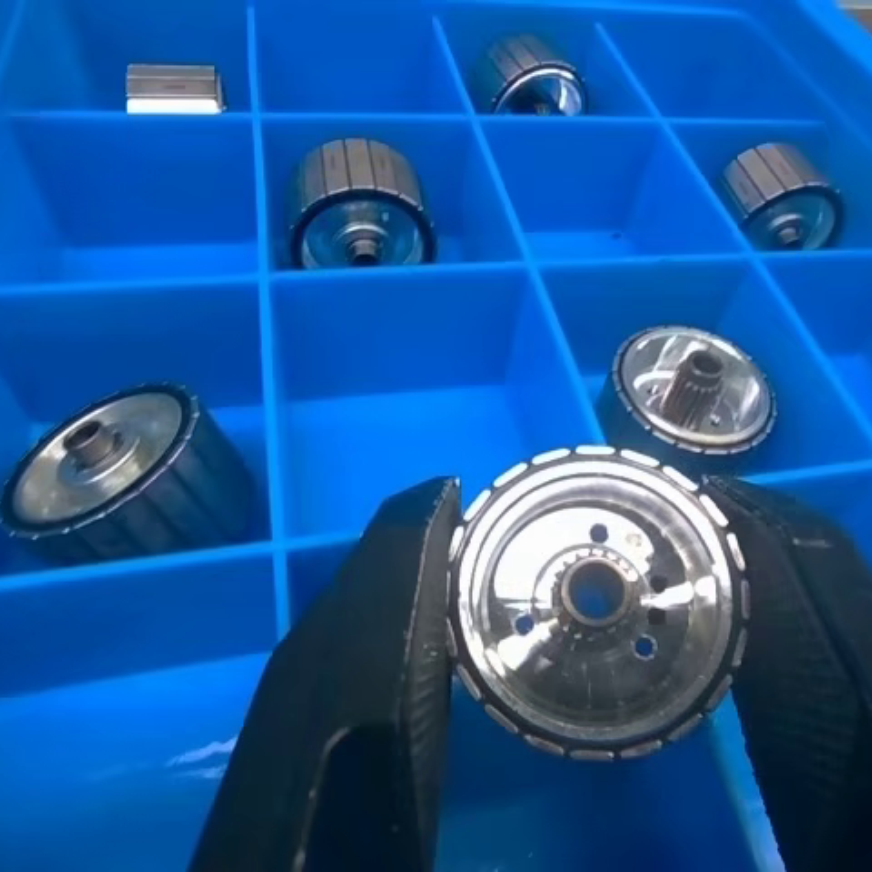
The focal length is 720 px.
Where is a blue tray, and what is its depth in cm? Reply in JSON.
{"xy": [102, 244], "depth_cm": 16.2}
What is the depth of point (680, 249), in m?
0.18
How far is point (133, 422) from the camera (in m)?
0.11
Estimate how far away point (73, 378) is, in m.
0.13
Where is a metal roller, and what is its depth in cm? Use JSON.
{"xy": [356, 204], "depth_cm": 14.8}
